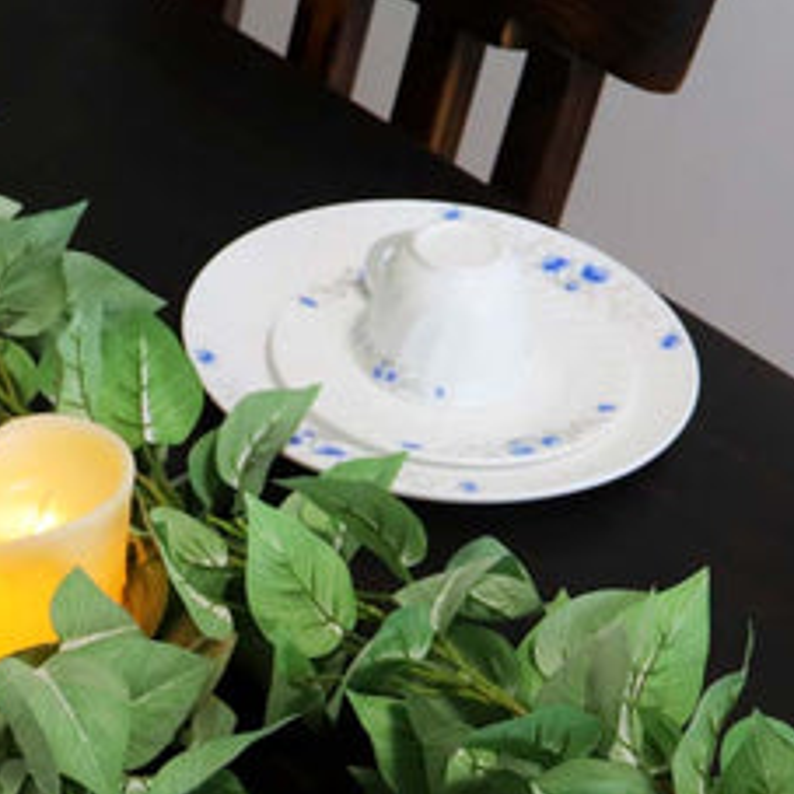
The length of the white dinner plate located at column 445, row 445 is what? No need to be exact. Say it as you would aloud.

twenty-six centimetres

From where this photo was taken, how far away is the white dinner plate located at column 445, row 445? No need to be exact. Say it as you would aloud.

one hundred seventy-two centimetres

